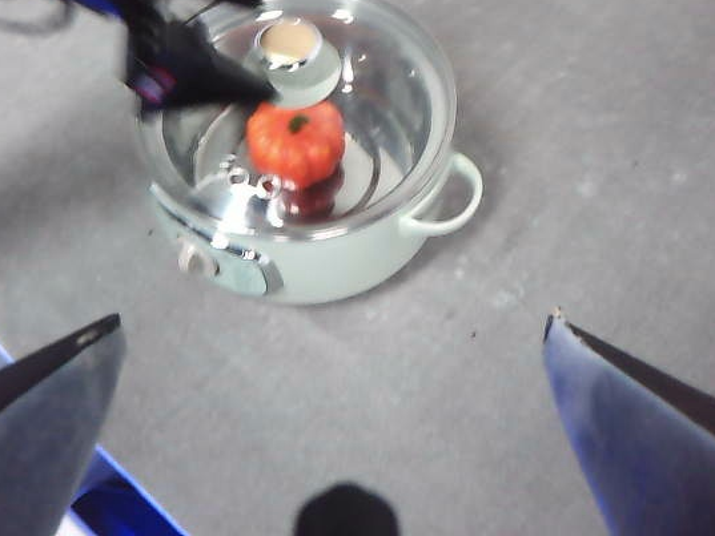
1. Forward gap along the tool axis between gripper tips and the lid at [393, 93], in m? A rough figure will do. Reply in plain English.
For the fingertips to be even with the lid at [393, 93], the arm must advance 0.40 m.
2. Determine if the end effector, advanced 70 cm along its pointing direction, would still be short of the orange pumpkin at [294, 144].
no
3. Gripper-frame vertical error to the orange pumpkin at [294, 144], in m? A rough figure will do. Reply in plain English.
The TCP, moving up or down in the tool frame to center on the orange pumpkin at [294, 144], needs to go 0.05 m down.
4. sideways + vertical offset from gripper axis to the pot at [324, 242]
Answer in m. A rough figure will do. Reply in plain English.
The sideways and vertical offset from the gripper's axis to the pot at [324, 242] is 0.01 m left and 0.09 m down.
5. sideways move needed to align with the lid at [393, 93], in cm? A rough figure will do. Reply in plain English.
The side offset from the fingertips to the lid at [393, 93] works out to 5 cm right.
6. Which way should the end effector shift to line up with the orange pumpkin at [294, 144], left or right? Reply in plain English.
In the photo, the orange pumpkin at [294, 144] is found to the left of the gripper.
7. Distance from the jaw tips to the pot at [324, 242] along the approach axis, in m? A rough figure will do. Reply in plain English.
For the fingertips to be even with the pot at [324, 242], the arm must advance 0.25 m.
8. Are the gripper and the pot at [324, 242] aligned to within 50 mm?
no
